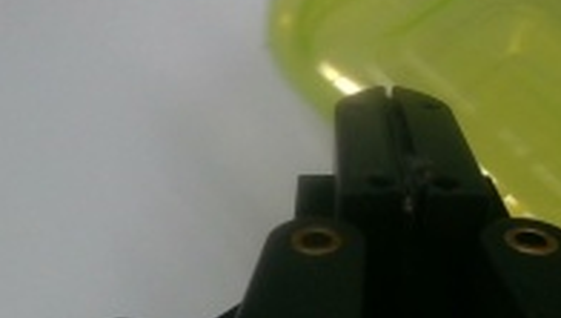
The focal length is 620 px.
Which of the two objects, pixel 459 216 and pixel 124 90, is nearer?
pixel 459 216

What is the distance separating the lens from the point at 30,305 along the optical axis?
0.515ft

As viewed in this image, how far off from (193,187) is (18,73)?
6.7cm

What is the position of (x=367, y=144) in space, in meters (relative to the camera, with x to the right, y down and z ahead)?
(0.013, -0.002, 0.088)

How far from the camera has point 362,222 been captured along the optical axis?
0.079m

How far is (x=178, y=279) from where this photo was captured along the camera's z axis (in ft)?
0.519

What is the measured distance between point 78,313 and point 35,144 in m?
0.051

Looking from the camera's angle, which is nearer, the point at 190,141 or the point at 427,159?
the point at 427,159

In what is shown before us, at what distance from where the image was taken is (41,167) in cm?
17.5

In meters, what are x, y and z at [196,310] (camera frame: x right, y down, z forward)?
(-0.020, 0.036, 0.154)

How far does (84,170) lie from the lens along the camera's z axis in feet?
0.569

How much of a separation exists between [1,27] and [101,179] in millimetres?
66

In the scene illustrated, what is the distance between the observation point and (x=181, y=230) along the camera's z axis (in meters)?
0.164

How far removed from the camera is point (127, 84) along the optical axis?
0.186m

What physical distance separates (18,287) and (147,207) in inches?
1.40

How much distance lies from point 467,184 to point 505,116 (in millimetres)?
108

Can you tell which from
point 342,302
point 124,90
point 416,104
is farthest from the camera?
point 124,90

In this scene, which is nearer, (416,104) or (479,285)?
(479,285)

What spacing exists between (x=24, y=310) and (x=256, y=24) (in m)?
0.103

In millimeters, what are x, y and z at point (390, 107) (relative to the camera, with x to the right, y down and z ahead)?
(18, -8, 99)

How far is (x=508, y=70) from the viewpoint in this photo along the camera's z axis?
18.2 cm

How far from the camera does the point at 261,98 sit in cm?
18.2

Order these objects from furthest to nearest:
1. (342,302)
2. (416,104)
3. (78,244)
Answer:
(78,244), (416,104), (342,302)
